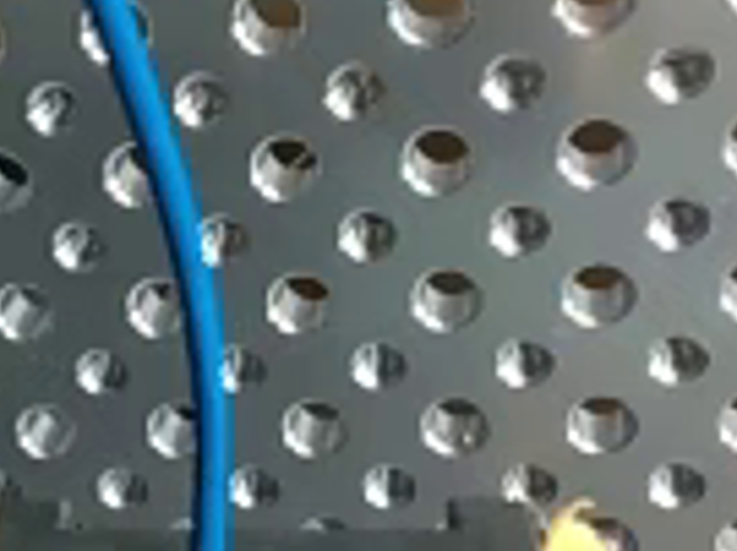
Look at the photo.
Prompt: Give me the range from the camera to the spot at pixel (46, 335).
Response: 23.2 cm

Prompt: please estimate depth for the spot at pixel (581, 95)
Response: 21.0 cm

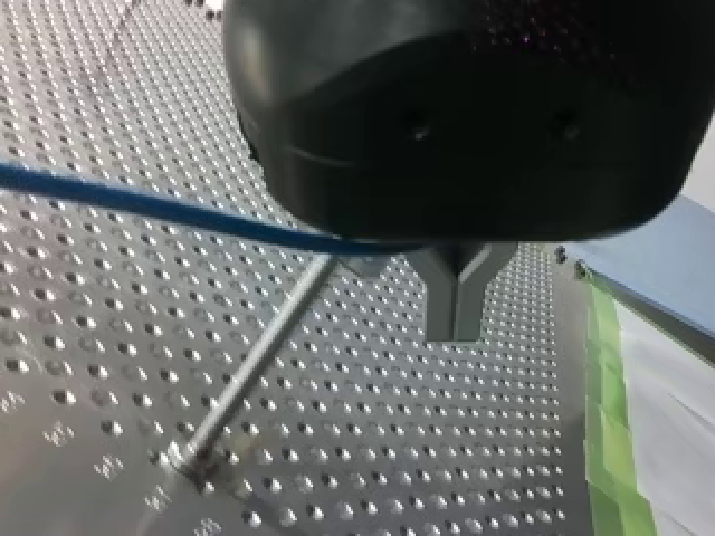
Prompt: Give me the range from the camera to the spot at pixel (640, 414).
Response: 53.9 cm

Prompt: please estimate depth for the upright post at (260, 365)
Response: 23.3 cm

